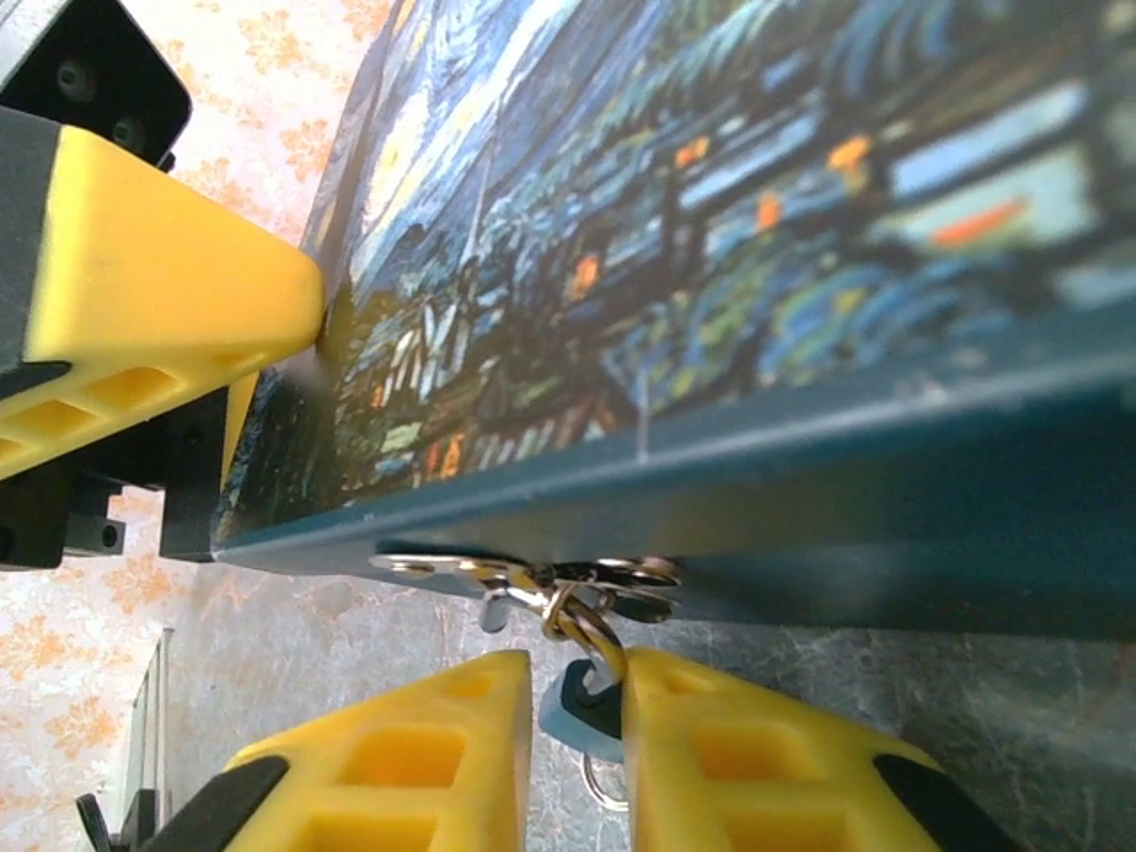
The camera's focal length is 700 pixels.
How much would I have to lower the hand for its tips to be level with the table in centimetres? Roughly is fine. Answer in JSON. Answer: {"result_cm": 4}
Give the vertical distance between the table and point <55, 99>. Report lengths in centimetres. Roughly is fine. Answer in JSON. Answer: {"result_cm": 12}
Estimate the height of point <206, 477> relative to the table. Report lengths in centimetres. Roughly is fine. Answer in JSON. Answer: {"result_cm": 7}
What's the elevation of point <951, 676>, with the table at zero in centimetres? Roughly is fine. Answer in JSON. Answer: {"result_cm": 0}
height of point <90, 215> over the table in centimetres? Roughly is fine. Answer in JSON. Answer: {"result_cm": 10}
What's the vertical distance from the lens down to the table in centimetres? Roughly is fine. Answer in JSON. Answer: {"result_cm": 10}
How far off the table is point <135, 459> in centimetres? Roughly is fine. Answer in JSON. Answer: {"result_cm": 9}
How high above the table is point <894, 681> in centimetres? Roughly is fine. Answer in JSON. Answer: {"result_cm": 0}
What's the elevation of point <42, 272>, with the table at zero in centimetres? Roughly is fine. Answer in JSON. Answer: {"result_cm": 11}
